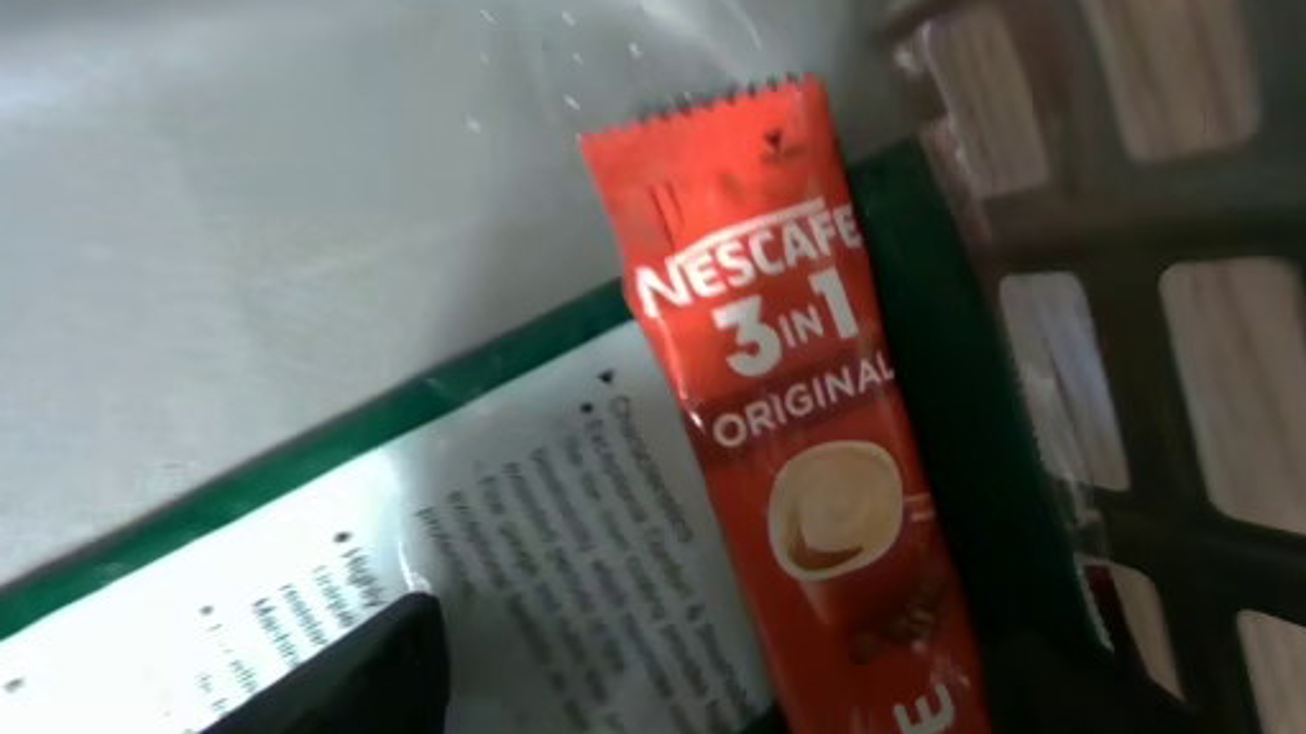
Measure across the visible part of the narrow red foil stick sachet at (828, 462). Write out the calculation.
Physical size ≈ 2.5 cm
Opposite edges: (712, 494), (911, 440)
Size in pixels = √((911 − 712)² + (494 − 440)²) = 206 px
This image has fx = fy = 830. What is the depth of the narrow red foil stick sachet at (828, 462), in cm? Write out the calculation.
Depth = focal length × physical size / size in pixels = 830 × 2.5 / 206 = 10.1 cm
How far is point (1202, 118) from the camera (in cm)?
7.0
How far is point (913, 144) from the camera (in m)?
0.101
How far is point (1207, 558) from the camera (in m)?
0.085
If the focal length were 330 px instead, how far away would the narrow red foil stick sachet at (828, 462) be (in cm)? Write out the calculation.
Depth = focal length × physical size / size in pixels = 330 × 2.5 / 206 = 4.0 cm
